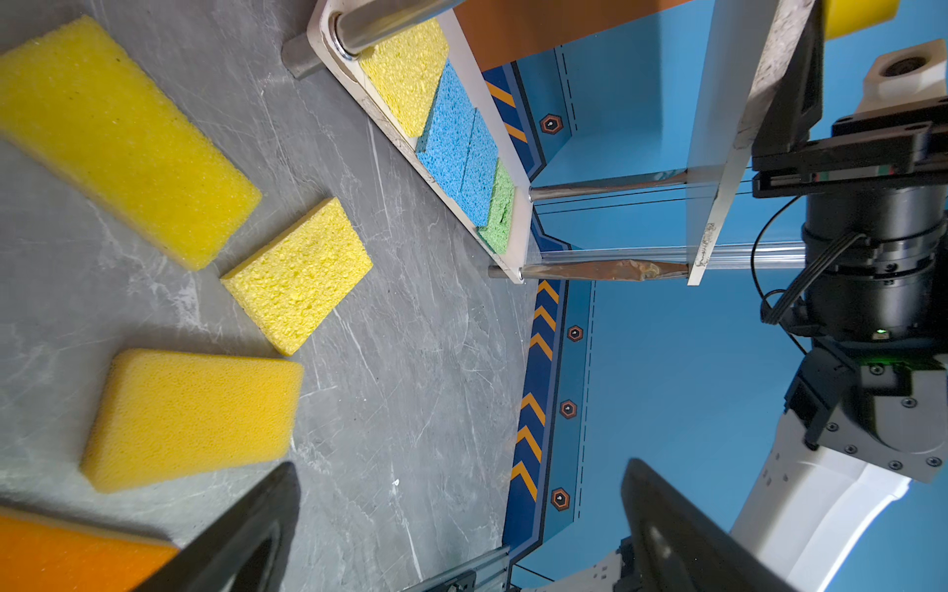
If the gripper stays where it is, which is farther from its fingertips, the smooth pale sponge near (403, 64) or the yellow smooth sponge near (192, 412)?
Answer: the smooth pale sponge
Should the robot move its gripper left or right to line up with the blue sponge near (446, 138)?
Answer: left
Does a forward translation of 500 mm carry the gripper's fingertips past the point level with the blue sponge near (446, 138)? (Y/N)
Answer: Y
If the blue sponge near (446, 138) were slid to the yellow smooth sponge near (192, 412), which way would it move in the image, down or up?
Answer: down
